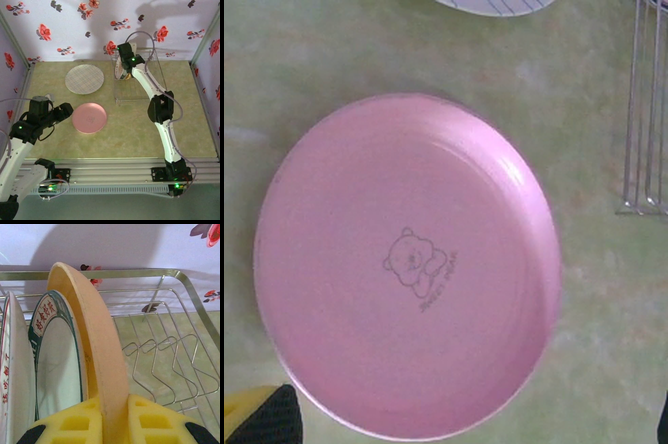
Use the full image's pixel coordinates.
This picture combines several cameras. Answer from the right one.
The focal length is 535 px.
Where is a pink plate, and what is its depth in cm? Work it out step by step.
Location: (408, 265)
Opposite edges: (407, 96), (407, 439)
Size in the image = 439 - 96 = 343 px
Actual size ≈ 19.5 cm
Depth = focal length · actual size / size in the image = 535 · 19.5 / 343 = 30.4 cm
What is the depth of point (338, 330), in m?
0.298
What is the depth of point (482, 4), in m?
0.370
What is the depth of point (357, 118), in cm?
30.3
